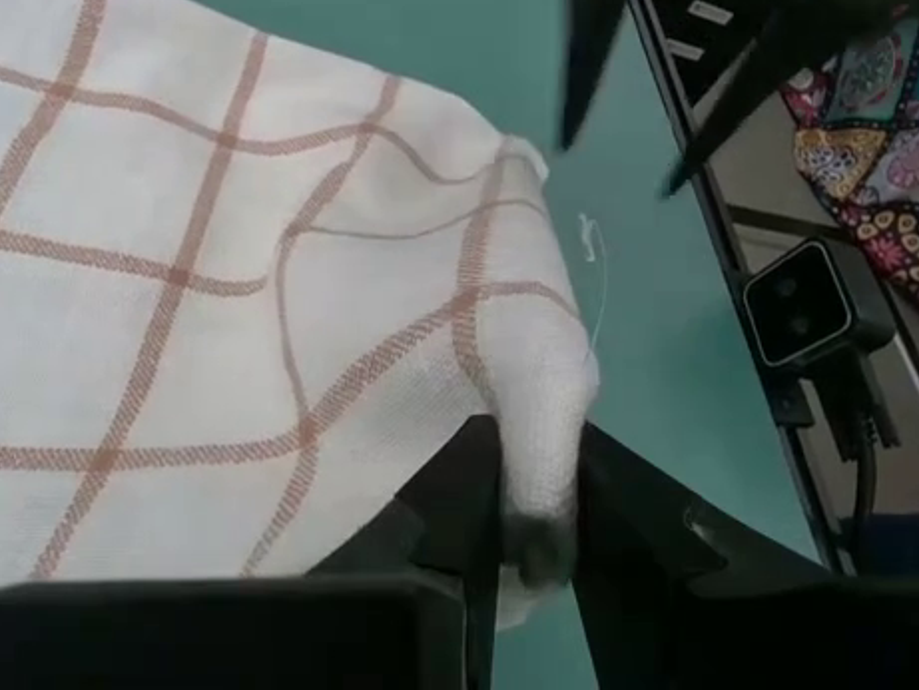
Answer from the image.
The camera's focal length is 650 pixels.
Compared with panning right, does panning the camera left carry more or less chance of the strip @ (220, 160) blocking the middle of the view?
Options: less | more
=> more
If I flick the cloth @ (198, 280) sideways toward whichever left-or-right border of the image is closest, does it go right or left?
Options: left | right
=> left
